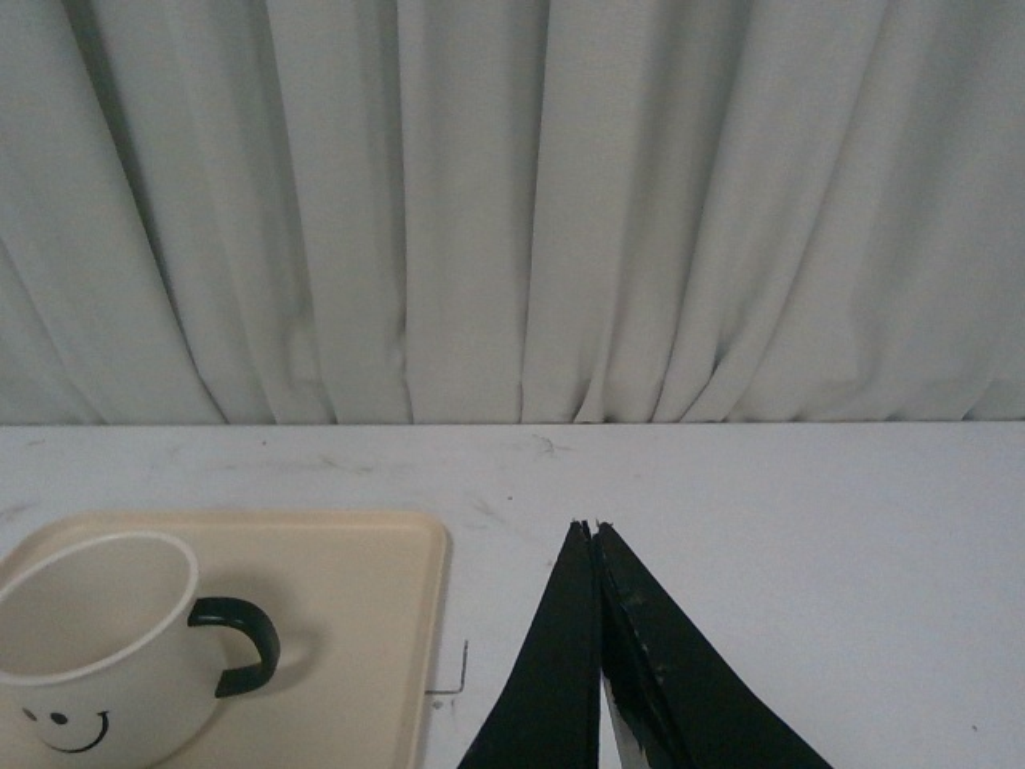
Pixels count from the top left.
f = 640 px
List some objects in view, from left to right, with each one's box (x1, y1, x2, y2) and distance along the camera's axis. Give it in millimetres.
white curtain: [0, 0, 1025, 423], 467 mm
beige tray: [0, 511, 447, 769], 425 mm
white smiley face mug: [0, 532, 280, 769], 278 mm

